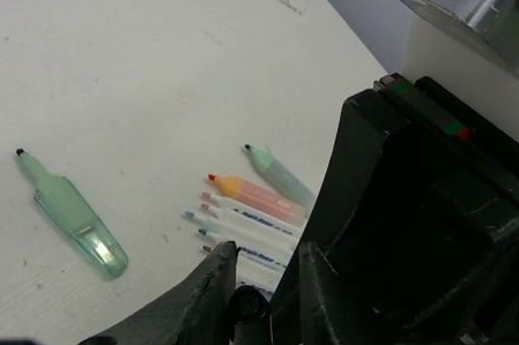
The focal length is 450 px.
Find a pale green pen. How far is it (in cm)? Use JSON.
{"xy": [56, 194], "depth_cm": 32.4}
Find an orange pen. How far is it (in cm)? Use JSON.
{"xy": [234, 187], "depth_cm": 41.6}
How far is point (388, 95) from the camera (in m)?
0.137
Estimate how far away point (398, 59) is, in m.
0.725
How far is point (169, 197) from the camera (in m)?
0.387
